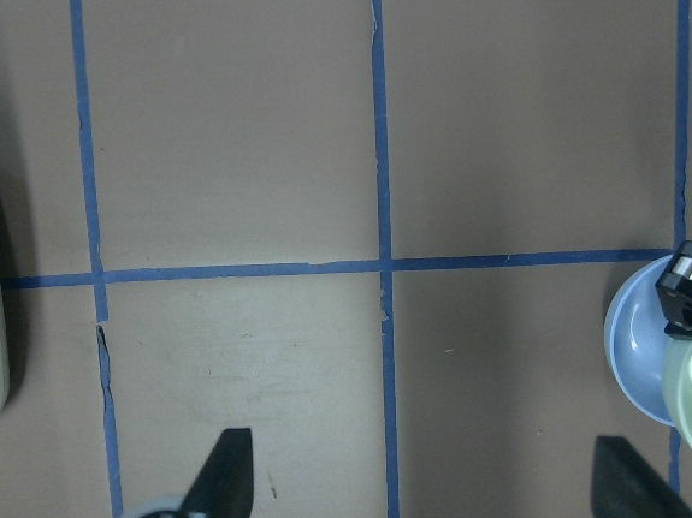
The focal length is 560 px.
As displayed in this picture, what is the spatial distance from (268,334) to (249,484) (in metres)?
0.327

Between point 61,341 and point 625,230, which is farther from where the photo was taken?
point 61,341

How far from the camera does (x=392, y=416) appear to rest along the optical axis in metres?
0.471

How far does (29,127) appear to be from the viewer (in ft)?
1.523

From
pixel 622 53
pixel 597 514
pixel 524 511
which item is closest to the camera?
pixel 597 514

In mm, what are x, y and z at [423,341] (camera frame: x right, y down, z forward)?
(64, 69, 464)

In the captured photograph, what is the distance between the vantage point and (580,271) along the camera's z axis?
452mm

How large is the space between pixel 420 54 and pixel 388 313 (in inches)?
8.26

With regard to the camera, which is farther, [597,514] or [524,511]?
[524,511]

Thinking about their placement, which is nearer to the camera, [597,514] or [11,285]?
[597,514]

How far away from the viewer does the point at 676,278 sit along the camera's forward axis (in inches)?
13.72

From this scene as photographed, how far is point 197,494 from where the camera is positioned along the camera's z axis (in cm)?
11.5

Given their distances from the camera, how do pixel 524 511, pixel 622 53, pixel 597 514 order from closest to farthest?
pixel 597 514 → pixel 622 53 → pixel 524 511

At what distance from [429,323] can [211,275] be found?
18.6cm

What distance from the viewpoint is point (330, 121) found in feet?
1.482

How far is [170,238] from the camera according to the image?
1.532 feet

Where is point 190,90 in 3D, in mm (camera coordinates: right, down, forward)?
(-125, -136, 455)

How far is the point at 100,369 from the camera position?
1.576 ft

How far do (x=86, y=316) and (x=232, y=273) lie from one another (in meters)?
0.132

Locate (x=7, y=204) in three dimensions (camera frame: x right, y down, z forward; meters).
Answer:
(-0.282, -0.045, 0.471)

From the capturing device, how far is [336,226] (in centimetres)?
45.9

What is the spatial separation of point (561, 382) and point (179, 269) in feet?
1.090

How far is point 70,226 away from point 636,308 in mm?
463
